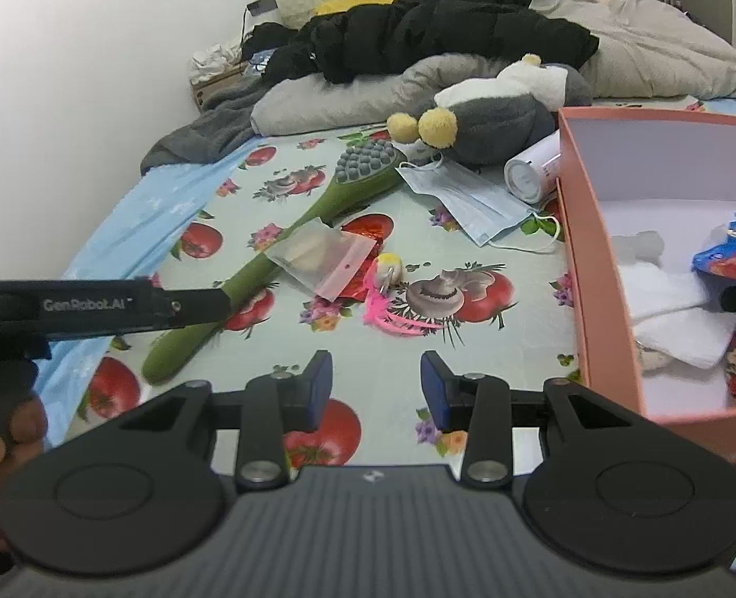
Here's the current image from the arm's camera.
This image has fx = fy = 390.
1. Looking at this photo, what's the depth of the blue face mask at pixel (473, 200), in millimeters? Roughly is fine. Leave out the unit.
443
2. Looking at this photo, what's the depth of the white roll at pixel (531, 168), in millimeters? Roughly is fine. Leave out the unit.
387
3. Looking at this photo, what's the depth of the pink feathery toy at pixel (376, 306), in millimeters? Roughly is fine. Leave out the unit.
379
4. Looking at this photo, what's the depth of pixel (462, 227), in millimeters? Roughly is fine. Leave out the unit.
427
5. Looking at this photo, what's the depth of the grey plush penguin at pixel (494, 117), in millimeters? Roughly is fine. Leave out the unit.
404
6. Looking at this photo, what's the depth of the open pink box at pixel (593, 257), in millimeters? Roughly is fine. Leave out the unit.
233
